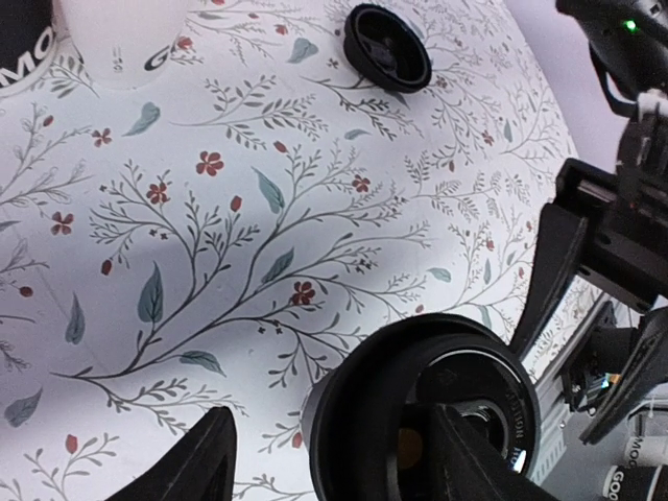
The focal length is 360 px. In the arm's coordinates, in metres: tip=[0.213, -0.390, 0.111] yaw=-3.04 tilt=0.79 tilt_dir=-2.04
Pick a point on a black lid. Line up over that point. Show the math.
Black lid: pixel (383, 49)
Going straight down, the gripper lands at: (332, 425)
Gap right in the picture ≈ 0.104 m
Gap up in the picture ≈ 0.253 m
Picture right, in the arm's axes = (cos(yaw), sin(yaw)) = (cos(-3.04), sin(-3.04)) = (-0.995, -0.101)
Picture up, in the arm's axes = (-sin(yaw), cos(yaw)) = (0.101, -0.995)
Move = gap right × picture right + gap up × picture up = 0.104 × (-0.995, -0.101) + 0.253 × (0.101, -0.995) = (-0.078, -0.262) m
Target = tip + move = (0.213, -0.390) + (-0.078, -0.262) = (0.135, -0.652) m
Length of the move = √((-0.078)² + (-0.262)²) = 0.273 m
Lined up already (within 0.02 m)? 0.273 ≥ 0.02, so no
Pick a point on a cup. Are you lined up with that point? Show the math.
Cup: pixel (123, 39)
Going straight down, the gripper lands at: (332, 425)
Gap right in the picture ≈ -0.085 m
Gap up in the picture ≈ 0.156 m
Picture right, in the arm's axes = (cos(yaw), sin(yaw)) = (cos(-3.04), sin(-3.04)) = (-0.995, -0.101)
Picture up, in the arm's axes = (-sin(yaw), cos(yaw)) = (0.101, -0.995)
Move = gap right × picture right + gap up × picture up = -0.085 × (-0.995, -0.101) + 0.156 × (0.101, -0.995) = (0.100, -0.147) m
Target = tip + move = (0.213, -0.390) + (0.100, -0.147) = (0.313, -0.537) m
Length of the move = √(0.100² + (-0.147)²) = 0.178 m
Lined up (within 0.02 m)? 0.178 ≥ 0.02, so no
